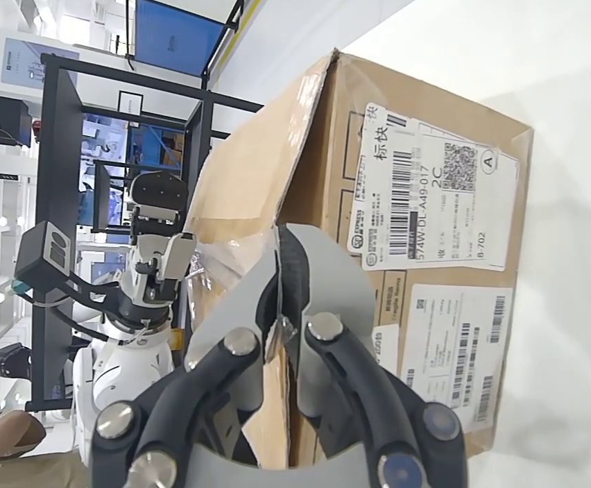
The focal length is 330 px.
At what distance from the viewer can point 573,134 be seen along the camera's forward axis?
0.200m

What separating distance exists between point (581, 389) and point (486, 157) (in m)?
0.149

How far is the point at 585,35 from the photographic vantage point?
0.189 meters

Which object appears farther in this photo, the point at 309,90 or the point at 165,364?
the point at 165,364

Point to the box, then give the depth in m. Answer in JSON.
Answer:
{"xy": [436, 255], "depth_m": 0.196}

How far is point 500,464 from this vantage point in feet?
0.777

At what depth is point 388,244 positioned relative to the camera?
18.0 cm

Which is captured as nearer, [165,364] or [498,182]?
[498,182]

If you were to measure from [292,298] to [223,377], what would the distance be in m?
0.033

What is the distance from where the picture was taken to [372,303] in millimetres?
92

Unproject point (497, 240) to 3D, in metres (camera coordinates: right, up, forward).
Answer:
(0.130, 0.000, 0.217)

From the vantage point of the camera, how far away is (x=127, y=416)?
68 mm

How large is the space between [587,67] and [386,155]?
14.6 cm

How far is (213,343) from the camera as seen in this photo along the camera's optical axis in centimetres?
8.6

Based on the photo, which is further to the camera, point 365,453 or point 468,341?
point 468,341

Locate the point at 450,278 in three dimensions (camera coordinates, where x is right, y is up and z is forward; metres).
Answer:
(0.092, -0.022, 0.203)

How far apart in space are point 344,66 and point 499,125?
0.118 meters

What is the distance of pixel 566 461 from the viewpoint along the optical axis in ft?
0.653
